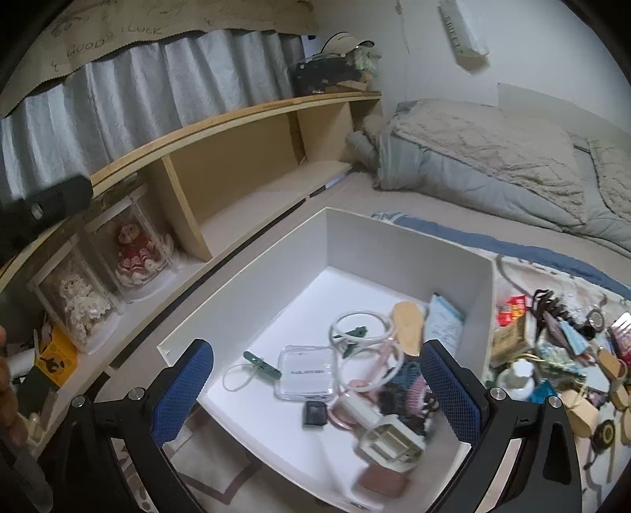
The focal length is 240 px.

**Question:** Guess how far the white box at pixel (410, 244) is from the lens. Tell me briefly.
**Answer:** Close to 31.8 centimeters.

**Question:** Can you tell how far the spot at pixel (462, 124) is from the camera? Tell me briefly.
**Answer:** Close to 56.4 centimeters.

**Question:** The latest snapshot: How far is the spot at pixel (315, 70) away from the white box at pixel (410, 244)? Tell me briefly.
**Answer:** Roughly 97.0 centimeters.

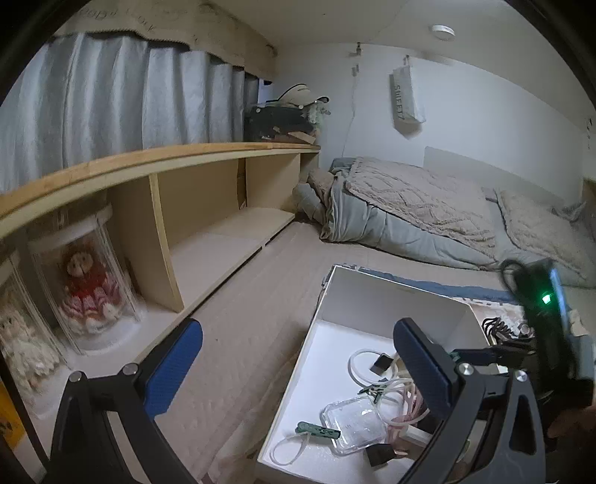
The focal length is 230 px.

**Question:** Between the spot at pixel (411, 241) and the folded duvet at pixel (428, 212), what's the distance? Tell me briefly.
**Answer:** Just about 14.3 centimeters.

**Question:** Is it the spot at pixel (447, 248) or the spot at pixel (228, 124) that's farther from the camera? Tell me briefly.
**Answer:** The spot at pixel (228, 124), I'd say.

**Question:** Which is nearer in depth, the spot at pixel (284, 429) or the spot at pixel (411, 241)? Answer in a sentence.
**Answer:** I'd say the spot at pixel (284, 429).

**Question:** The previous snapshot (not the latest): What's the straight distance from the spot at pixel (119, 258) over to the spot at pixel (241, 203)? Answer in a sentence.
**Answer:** They're about 42.6 centimeters apart.

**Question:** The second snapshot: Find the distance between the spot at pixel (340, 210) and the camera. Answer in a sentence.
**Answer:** Its depth is about 74.2 centimeters.

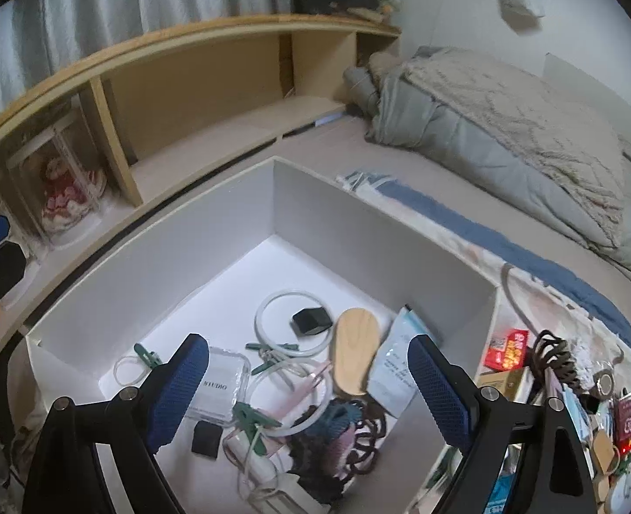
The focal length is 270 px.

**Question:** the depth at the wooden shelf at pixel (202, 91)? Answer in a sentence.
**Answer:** I'd say 59.1 centimeters.

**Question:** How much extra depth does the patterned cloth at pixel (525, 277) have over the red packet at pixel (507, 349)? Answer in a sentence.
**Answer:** It's 5.7 centimeters deeper.

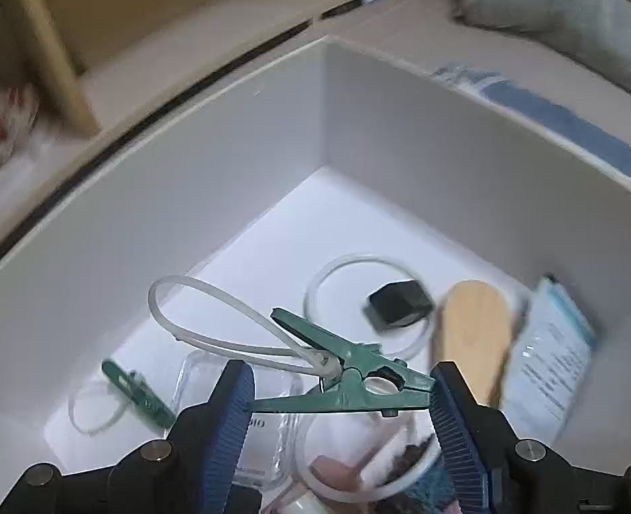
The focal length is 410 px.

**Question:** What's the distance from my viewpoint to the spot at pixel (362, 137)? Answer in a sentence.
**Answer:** It's about 28.5 centimeters away.

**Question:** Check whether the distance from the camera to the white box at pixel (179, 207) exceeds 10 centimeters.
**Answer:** yes

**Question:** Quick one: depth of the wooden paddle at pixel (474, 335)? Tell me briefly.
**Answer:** Maybe 22.4 centimeters.

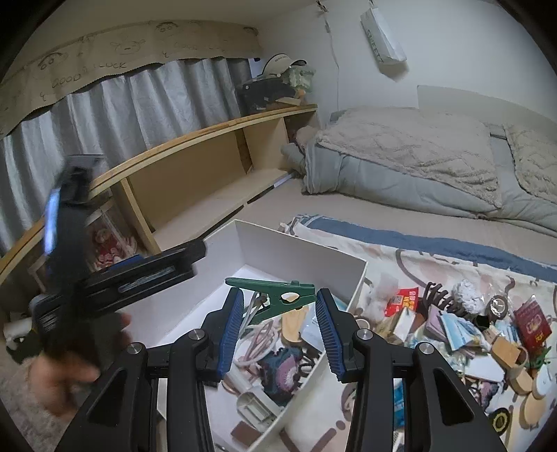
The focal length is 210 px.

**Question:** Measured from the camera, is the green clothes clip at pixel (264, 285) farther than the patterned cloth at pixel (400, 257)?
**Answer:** no

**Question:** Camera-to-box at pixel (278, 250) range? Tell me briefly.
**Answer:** 38.3 centimeters.

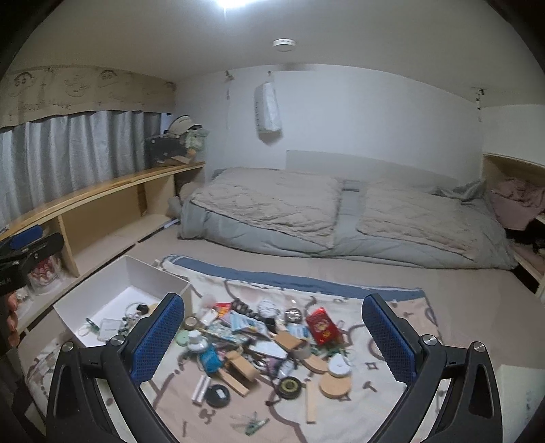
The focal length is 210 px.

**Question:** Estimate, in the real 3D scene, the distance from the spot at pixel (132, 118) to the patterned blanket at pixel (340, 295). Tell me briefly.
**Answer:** roughly 142.6 centimeters

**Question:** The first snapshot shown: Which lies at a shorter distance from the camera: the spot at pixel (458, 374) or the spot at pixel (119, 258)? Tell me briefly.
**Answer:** the spot at pixel (458, 374)

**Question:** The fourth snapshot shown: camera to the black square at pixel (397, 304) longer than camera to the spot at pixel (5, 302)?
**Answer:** yes

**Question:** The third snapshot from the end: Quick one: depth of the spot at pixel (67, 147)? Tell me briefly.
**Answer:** Close to 39.8 centimeters.

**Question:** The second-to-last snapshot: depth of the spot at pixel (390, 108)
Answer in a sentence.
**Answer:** I'd estimate 74.4 centimeters.

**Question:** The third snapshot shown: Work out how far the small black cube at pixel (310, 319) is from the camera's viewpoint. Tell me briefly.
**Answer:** Looks like 25.9 centimeters.

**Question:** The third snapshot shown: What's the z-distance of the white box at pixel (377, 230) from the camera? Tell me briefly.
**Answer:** About 24.7 centimeters.

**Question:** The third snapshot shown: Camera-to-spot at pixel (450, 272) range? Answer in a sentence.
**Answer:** Its depth is about 21.7 centimeters.

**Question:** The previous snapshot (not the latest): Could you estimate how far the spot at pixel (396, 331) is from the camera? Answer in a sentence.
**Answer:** It's roughly 22.2 centimeters from the lens.

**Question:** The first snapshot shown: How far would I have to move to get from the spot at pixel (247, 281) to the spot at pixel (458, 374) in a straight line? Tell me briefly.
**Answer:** Roughly 24.5 centimeters in a straight line.

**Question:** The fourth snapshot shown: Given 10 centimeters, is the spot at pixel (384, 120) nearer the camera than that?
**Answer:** no

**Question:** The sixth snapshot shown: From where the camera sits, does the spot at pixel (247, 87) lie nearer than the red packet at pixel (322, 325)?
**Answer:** no

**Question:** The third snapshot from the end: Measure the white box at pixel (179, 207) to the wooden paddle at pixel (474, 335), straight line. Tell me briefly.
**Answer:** Somewhere around 18.7 centimeters.

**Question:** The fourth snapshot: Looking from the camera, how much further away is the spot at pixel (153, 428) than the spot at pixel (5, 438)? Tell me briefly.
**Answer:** Approximately 5.7 centimeters.

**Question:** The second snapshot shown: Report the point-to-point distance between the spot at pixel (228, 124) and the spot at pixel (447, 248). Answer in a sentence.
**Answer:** I get 100.3 centimeters.

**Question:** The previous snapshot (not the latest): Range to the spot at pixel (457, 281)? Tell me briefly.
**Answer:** About 29.1 centimeters from the camera.

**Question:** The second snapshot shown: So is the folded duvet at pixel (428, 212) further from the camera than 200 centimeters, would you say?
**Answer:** no

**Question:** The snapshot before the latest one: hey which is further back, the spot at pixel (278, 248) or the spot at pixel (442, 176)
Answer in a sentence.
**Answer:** That would be the spot at pixel (442, 176).

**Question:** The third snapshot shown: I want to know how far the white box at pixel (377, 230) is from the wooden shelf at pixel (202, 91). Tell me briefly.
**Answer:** Somewhere around 66.3 centimeters.

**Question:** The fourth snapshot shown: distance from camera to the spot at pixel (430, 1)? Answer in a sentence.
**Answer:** Its depth is about 59.4 centimeters.

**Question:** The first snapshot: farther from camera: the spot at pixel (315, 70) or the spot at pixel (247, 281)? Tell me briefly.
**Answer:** Probably the spot at pixel (315, 70).

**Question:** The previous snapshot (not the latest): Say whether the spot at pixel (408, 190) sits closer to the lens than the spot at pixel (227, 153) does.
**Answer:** yes

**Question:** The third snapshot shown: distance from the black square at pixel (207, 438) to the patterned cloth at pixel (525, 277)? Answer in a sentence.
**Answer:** That's roughly 43.0 centimeters.

